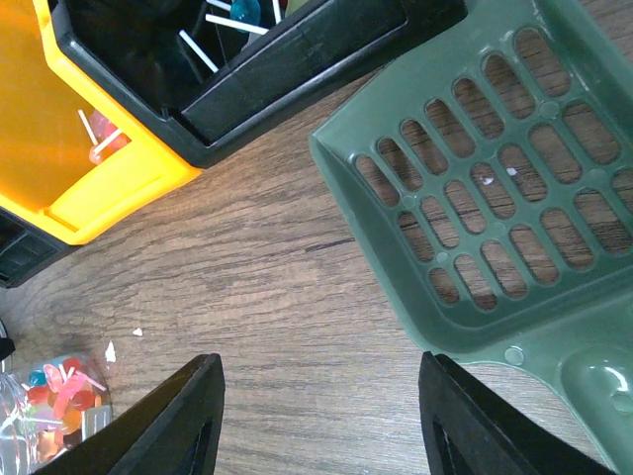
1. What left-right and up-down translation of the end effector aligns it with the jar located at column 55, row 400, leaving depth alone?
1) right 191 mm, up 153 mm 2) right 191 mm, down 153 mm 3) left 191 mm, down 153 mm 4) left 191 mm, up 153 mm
3
